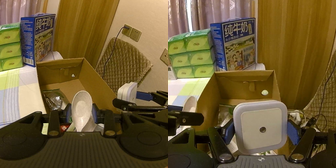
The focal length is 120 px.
The nearer to the camera, of the spot at pixel (312, 79) and the square white night light seen at (261, 128), is the square white night light seen at (261, 128).
Along the camera's viewing axis, the spot at pixel (180, 54) is 21.7 inches out.
The Euclidean distance from the spot at pixel (254, 134) to the square white night light seen at (261, 128) measures 0.4 inches.
The estimated depth of the spot at pixel (169, 28) from the camera is 49.5 inches.
Looking through the camera, the spot at pixel (191, 136) is about 2.9 inches away.
The spot at pixel (312, 79) and the spot at pixel (180, 54) are 34.1 inches apart.
